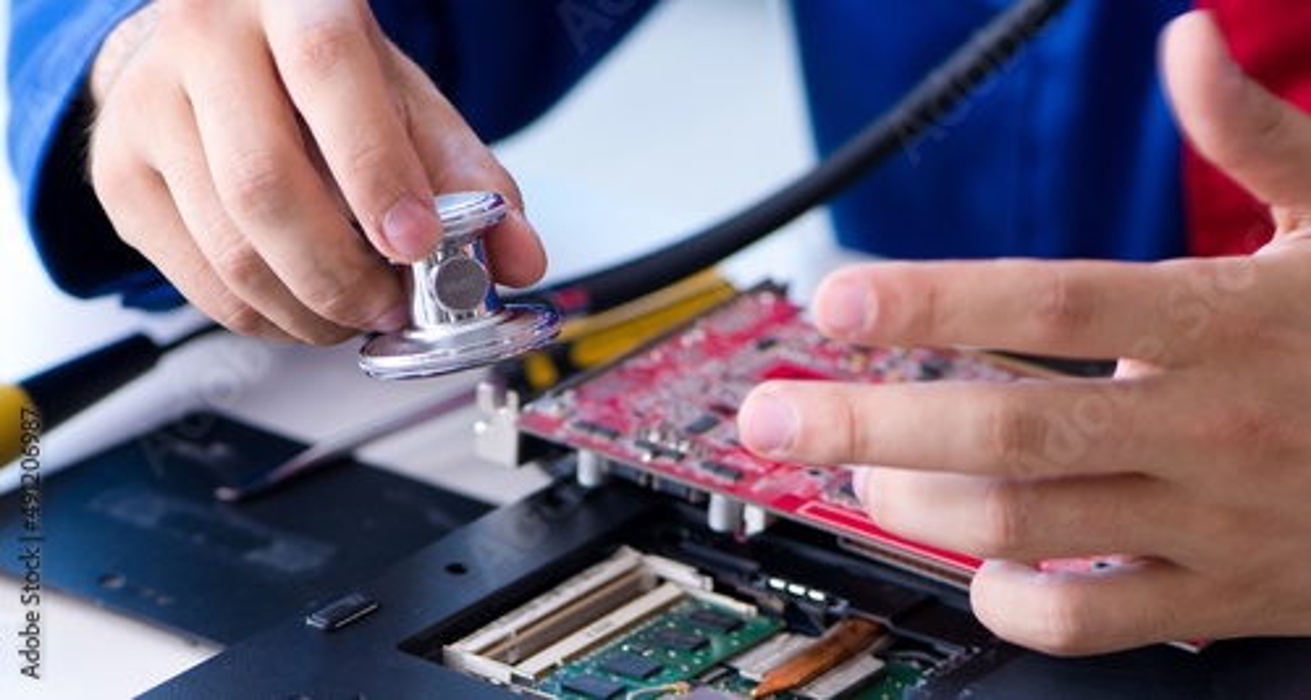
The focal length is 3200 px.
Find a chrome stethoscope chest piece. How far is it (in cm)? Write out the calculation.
Location: (457, 302)
Opposite edges: (426, 376), (504, 200)
Apparent size = sqrt((504 - 426)**2 + (376 - 200)**2) = 193 px
Physical size ~ 4.0 cm
Depth = focal length * physical size / apparent size = 3200 * 4.0 / 193 = 66.3 cm
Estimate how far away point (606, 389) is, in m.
0.776
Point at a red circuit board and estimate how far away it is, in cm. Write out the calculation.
Location: (709, 391)
Opposite edges: (541, 397), (1018, 376)
Apparent size = sqrt((1018 - 541)**2 + (397 - 376)**2) = 477 px
Physical size ~ 11.5 cm
Depth = focal length * physical size / apparent size = 3200 * 11.5 / 477 = 77.1 cm
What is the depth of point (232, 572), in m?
0.752
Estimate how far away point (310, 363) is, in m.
0.889
